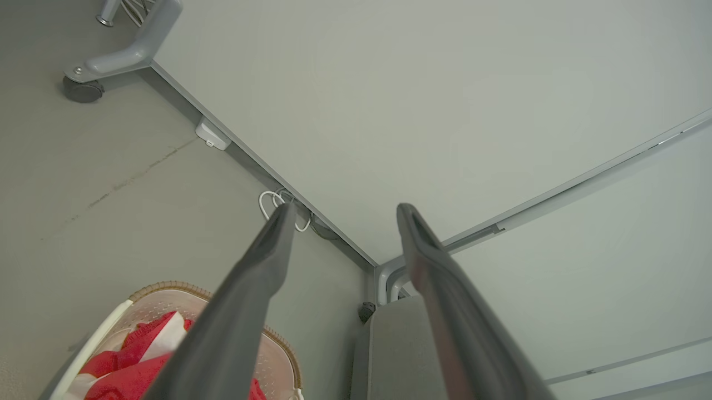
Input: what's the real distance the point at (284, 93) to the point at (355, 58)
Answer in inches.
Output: 7.7 in.
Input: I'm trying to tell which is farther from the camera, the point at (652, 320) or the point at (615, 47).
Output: The point at (652, 320).
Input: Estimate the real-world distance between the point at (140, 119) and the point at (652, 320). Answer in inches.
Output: 72.8 in.
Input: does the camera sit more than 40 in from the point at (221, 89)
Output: No.
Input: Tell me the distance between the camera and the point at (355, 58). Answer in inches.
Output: 24.2 in.
